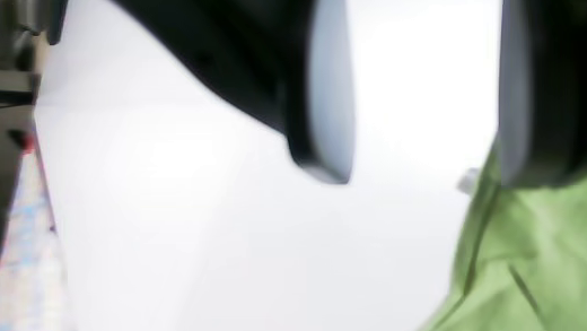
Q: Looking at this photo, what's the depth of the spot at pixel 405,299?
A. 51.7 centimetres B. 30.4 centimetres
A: B
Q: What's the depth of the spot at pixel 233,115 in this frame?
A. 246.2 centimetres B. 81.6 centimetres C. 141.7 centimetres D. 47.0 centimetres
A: D
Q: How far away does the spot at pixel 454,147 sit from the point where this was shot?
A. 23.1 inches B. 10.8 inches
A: B
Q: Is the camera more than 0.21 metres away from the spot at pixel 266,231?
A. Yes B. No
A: A
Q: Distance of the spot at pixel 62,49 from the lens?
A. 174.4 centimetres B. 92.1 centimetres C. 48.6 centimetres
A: B
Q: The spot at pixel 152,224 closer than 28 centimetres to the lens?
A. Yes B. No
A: B
